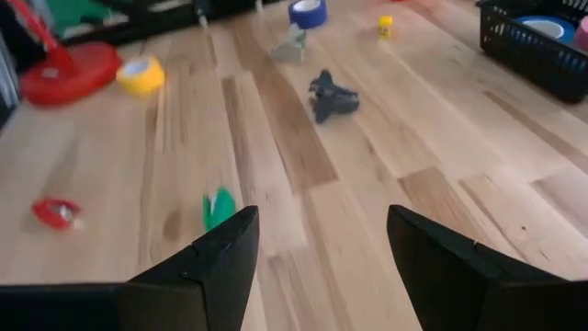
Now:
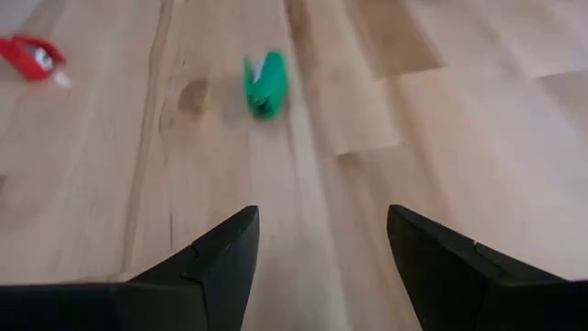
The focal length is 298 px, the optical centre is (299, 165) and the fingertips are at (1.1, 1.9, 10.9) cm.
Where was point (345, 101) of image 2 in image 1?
[273, 215]
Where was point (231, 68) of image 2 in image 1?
[195, 201]
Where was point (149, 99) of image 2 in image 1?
[142, 232]
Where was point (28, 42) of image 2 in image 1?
[54, 203]
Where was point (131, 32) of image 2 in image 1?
[126, 178]
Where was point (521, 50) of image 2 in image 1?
[387, 157]
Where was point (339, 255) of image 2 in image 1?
out of view
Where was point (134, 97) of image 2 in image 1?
[131, 231]
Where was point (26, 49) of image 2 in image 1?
[53, 207]
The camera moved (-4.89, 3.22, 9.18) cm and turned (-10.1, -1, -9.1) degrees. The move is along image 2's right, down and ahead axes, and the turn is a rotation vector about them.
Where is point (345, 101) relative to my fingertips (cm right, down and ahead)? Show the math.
Same point in image 1: (273, 215)
Lens distortion: small
With the camera's turn undone = (273, 215) rotated by (10.1, 1, 9.1) degrees = (275, 158)
Parallax in x = 275 - 345 = -70 px
Pixels from centre = 275 - 299 = -24 px
Depth = (focal length * move right - pixels from centre * move ahead) / parallax = (298 * (-4.89) - (-24) * 9.18) / (-70) = (-1457.22 - (-220.32)) / (-70) = -1236.9 / (-70) = 17.7 cm
Right of the camera = (x - centre x) * depth / focal length = (345 - 299) * 17.7 / 298 = 2.7 cm
Down from the camera = (y - centre y) * depth / focal length = (101 - 165) * 17.7 / 298 = -3.8 cm
Offset = (right, down, depth) - fingertips = (2.7, -3.8, 17.7) - (1.1, 1.9, 10.9) = (1.6, -5.7, 6.8) cm
Would the fingertips close on that exact spot? no
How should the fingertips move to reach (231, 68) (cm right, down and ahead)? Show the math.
Same point in image 1: (195, 201)
Lens distortion: small
With the camera's turn undone = (195, 201) rotated by (10.1, 1, 9.1) degrees = (201, 132)
Parallax in y = 132 - 68 = 64 px
Pixels from centre = 132 - 165 = -33 px
Depth = (focal length * move down - pixels from centre * move ahead) / parallax = (298 * 3.22 - (-33) * 9.18) / 64 = (959.56 - (-302.94)) / 64 = 1262.5 / 64 = 19.7 cm
Right of the camera = (x - centre x) * depth / focal length = (231 - 299) * 19.7 / 298 = -4.5 cm
Down from the camera = (y - centre y) * depth / focal length = (68 - 165) * 19.7 / 298 = -6.4 cm
Offset = (right, down, depth) - fingertips = (-4.5, -6.4, 19.7) - (1.1, 1.9, 10.9) = (-5.6, -8.3, 8.8) cm
Would the fingertips close on that exact spot? no
